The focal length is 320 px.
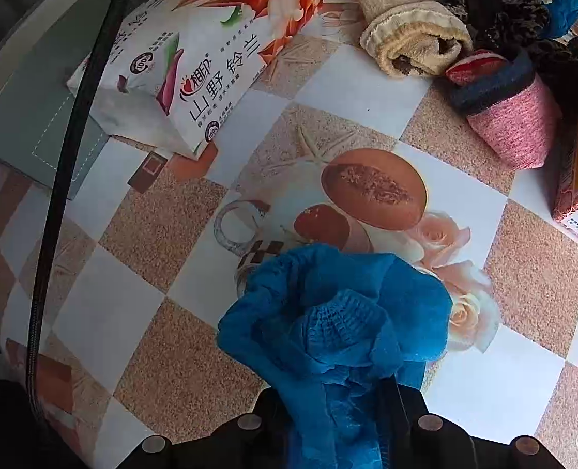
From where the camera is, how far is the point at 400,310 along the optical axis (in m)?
0.102

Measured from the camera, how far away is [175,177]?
0.176m

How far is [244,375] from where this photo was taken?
0.133 m

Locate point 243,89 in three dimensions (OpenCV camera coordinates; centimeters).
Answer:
(-2.9, -8.7, 17.7)

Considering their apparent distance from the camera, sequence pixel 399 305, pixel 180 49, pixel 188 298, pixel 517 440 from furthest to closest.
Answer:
pixel 188 298 > pixel 180 49 > pixel 399 305 > pixel 517 440

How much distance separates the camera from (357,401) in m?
0.094

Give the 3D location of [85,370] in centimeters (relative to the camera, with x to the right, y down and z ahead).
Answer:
(-11.9, 6.9, 14.2)

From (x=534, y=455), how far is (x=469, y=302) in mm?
87

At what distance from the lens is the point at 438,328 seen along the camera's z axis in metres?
0.099

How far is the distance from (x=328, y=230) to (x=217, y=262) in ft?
0.183

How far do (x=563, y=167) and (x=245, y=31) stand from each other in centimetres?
19.3

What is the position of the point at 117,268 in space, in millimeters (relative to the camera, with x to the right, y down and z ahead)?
(-99, 16, 164)

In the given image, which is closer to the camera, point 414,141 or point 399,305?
point 399,305

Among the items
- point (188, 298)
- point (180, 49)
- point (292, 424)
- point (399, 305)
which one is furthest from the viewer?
point (188, 298)

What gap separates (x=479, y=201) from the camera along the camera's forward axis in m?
0.140

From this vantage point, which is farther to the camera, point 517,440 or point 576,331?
point 576,331

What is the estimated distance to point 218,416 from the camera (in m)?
0.126

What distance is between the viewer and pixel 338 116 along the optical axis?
0.169m

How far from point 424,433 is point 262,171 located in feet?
0.458

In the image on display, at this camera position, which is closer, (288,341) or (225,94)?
(288,341)

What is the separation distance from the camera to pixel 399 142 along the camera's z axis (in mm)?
157

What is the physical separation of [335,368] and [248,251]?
0.076m

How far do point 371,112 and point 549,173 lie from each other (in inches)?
4.35
